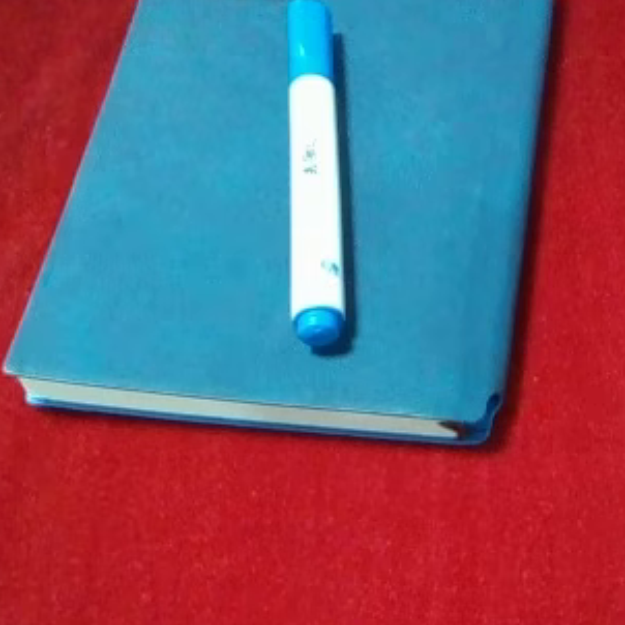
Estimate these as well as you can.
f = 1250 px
The width of the pen is 1.7 centimeters.
The 3D distance between the notebook seen at (421, 172) and the pen seen at (313, 172) comes to 3.9 centimeters.
